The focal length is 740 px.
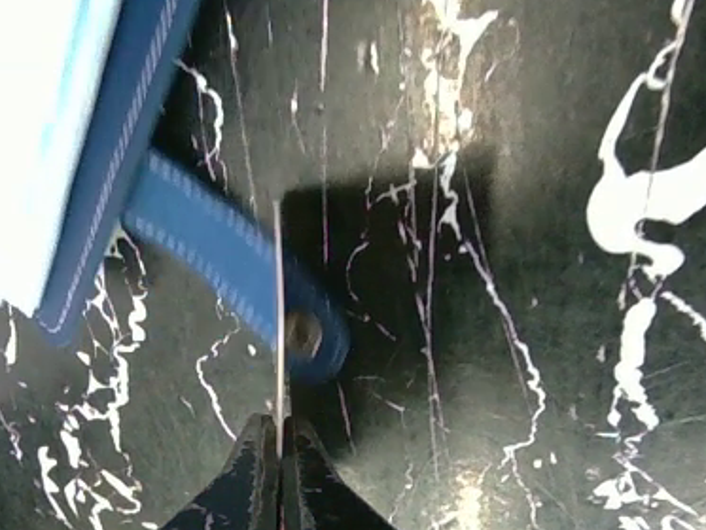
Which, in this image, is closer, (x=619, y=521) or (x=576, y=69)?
(x=576, y=69)

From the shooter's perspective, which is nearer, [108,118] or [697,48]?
[697,48]

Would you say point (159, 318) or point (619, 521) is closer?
point (619, 521)

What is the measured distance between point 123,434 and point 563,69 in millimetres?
159

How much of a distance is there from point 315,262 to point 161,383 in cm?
6.7

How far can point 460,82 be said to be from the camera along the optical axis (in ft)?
0.424

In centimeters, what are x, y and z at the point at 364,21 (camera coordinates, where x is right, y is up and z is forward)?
(0.2, 4.1, 13.2)

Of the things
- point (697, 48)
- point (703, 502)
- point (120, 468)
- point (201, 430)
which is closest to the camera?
point (697, 48)

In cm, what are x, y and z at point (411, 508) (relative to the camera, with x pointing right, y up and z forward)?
(1.4, -5.8, 17.3)

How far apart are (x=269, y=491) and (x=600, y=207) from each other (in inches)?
2.80

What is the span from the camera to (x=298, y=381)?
172 millimetres

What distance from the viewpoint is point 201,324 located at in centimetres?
18.0

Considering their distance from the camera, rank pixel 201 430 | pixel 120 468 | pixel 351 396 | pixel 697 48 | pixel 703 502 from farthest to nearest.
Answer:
1. pixel 120 468
2. pixel 201 430
3. pixel 351 396
4. pixel 703 502
5. pixel 697 48

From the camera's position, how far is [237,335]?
176mm

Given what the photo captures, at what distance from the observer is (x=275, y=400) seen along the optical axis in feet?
0.587

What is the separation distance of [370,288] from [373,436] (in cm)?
3.8

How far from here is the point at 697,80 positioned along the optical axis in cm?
11.4

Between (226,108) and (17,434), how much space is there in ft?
0.508

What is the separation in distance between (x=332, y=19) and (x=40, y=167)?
6.3cm

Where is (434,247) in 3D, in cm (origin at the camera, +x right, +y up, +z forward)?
(1.5, 0.3, 14.3)

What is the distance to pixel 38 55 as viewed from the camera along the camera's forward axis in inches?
5.25

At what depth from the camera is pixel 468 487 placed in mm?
163

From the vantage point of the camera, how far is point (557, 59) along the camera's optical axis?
0.121m
